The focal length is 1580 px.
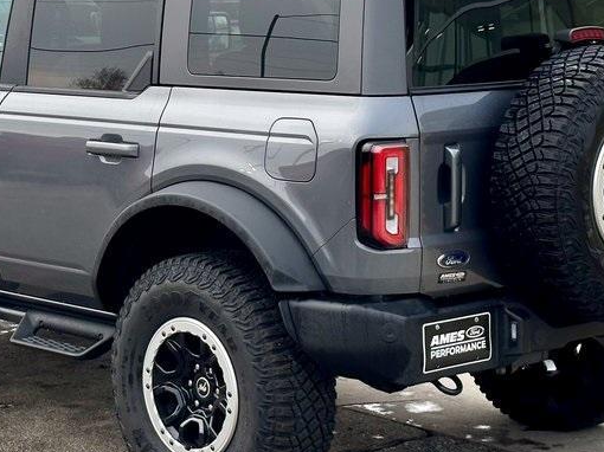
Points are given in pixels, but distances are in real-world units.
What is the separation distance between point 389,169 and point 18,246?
166 centimetres

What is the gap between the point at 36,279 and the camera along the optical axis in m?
5.60

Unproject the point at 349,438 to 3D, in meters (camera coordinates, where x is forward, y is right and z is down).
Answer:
(5.88, 0.17, 0.78)

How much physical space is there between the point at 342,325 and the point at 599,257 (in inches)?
30.8

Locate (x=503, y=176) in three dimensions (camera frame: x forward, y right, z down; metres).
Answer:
(4.65, 0.59, -0.14)

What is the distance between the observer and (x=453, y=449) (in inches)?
228

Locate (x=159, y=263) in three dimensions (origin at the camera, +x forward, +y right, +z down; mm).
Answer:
(5146, -465, 122)

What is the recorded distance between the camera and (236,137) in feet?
15.9

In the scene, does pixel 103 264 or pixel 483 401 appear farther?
pixel 483 401

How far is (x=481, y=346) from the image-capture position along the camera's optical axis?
4756 mm

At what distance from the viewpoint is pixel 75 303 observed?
18.2 ft

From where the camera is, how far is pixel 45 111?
550cm

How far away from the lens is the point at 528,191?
460 cm

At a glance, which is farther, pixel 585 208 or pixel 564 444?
pixel 564 444

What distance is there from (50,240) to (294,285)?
117cm

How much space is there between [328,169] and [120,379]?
3.44 feet

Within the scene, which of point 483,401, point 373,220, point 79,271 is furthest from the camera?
point 483,401

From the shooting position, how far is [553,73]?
472cm

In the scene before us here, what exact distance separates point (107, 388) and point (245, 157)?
6.54 feet

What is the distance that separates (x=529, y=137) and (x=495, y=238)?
334mm

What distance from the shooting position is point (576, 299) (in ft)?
15.5

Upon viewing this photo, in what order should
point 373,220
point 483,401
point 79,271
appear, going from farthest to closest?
point 483,401 > point 79,271 > point 373,220
